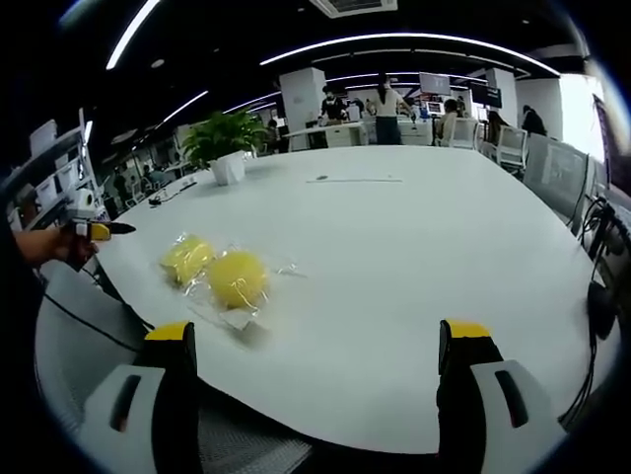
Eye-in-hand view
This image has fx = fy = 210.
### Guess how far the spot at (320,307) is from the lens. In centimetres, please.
Around 23.1 centimetres

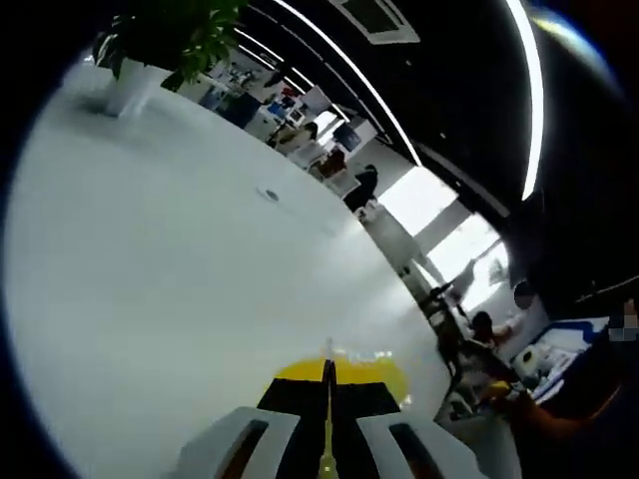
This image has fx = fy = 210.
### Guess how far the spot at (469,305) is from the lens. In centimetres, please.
Around 367.1 centimetres

